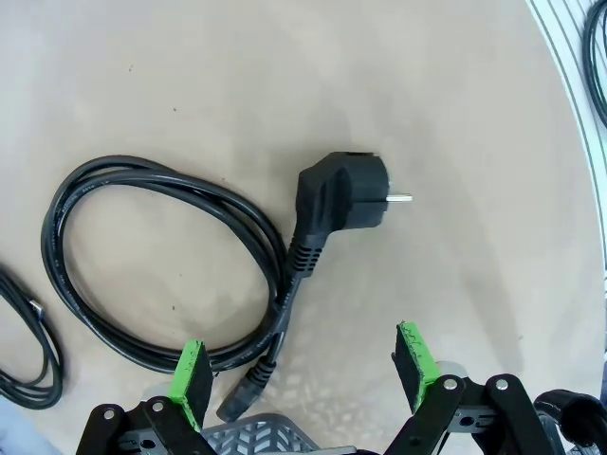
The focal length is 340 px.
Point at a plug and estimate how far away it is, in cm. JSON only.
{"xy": [342, 191], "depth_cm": 14.9}
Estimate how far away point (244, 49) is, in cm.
15.7
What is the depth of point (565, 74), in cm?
15.6
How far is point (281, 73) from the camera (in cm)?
16.2
